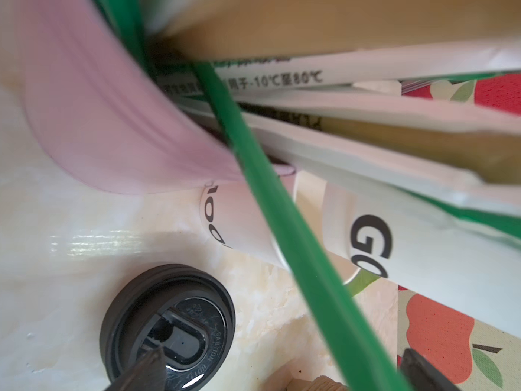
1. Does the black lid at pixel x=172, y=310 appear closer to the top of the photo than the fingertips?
Yes.
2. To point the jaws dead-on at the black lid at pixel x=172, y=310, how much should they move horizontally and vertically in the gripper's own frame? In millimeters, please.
Move the gripper 70 millimeters to the left and 37 millimeters down.
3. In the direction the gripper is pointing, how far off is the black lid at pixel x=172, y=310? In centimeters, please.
6 centimeters or so.
